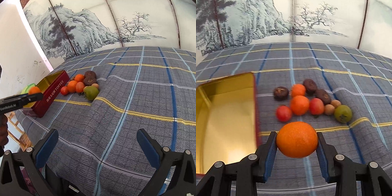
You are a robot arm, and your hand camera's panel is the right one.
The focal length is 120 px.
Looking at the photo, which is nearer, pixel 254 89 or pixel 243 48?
pixel 254 89

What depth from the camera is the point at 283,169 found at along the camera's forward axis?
0.163m

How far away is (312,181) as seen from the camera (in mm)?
148

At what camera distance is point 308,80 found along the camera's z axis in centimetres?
28.6

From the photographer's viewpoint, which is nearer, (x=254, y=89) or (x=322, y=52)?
(x=254, y=89)

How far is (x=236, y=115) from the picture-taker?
0.789ft

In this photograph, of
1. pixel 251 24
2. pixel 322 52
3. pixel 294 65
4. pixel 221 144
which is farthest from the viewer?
pixel 251 24

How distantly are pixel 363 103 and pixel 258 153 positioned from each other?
29.1 cm

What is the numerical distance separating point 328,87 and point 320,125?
12.8 cm

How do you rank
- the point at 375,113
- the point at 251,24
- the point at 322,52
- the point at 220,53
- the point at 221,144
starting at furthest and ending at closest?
the point at 251,24, the point at 220,53, the point at 322,52, the point at 375,113, the point at 221,144

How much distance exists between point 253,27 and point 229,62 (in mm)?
348

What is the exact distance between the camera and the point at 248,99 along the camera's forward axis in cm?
27.8

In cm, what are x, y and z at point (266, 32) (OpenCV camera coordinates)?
(-17.8, -42.7, 66.3)

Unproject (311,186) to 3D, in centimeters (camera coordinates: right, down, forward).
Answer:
(2.7, 13.7, 14.1)

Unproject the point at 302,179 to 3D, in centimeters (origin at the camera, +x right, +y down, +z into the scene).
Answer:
(1.3, 12.9, 15.0)

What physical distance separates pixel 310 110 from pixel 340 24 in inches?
28.32

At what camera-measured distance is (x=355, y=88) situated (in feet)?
1.060

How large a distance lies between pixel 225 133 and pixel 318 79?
278mm

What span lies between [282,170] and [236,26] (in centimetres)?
80.2

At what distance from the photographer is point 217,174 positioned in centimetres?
5.1

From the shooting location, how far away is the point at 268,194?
0.130 metres

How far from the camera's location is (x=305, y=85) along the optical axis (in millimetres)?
278

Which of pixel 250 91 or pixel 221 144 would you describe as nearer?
pixel 221 144
